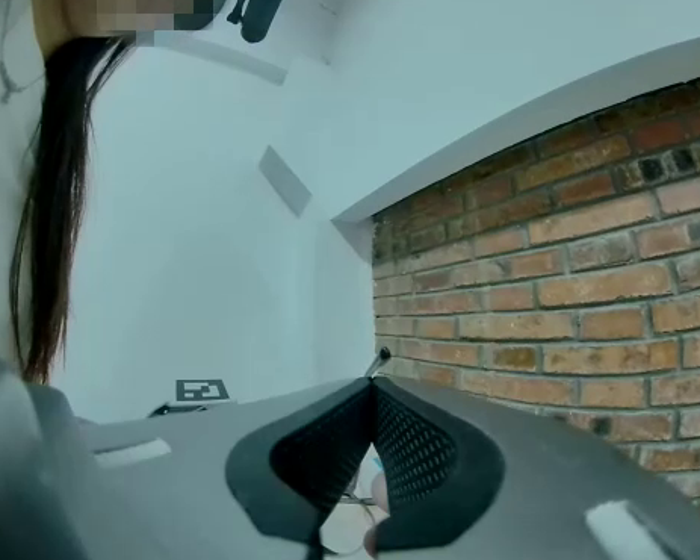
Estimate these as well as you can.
* **closer to viewer the spot at (266, 212) vs the spot at (395, 194):** the spot at (395, 194)
* **range to the spot at (324, 339):** 0.68 m
* **camera-to-spot at (390, 129) distance:** 0.48 m
* **the spot at (362, 329) camera depth:** 0.72 m
* **the spot at (309, 267) distance to camera:** 0.69 m
* **the spot at (582, 282) depth estimate:** 0.27 m
* **true distance the spot at (582, 282) to the spot at (324, 339):** 0.64 m
* **distance from the spot at (390, 129) to the spot at (395, 194):** 0.16 m
